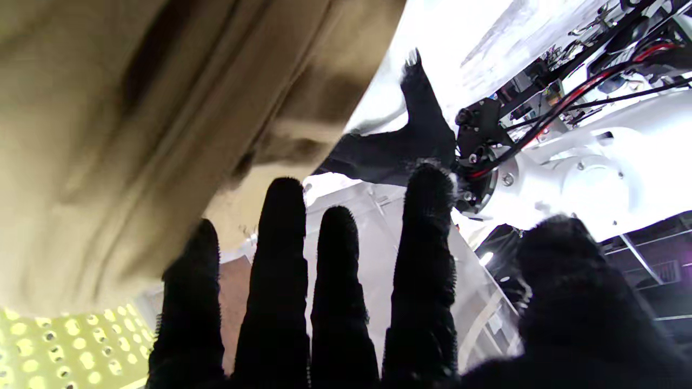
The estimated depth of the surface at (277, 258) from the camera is 9.1cm.
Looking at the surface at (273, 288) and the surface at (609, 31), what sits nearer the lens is the surface at (273, 288).
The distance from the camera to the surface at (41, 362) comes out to 25.3cm.
